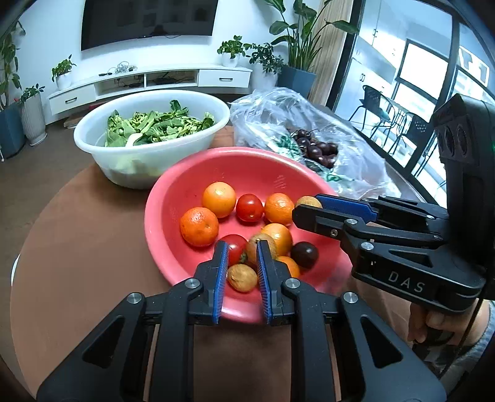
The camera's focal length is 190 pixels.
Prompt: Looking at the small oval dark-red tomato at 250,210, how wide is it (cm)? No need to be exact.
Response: 3 centimeters

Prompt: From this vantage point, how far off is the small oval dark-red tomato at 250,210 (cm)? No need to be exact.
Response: 21 centimeters

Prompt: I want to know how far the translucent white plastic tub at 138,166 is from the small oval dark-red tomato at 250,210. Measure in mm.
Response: 133 millimeters

